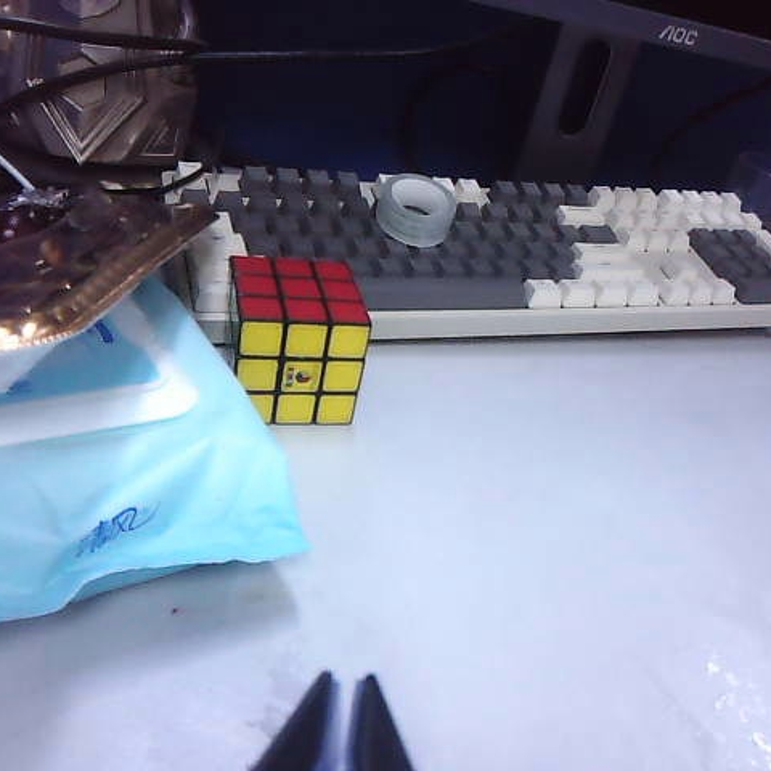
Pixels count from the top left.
Operator: Who's farther from the camera here, the pale blue soft pack or the colourful puzzle cube?
Robot: The farther one is the colourful puzzle cube.
Operator: Estimate the colourful puzzle cube's real width, not how big it looks in the image.
Robot: 5.4 cm wide.
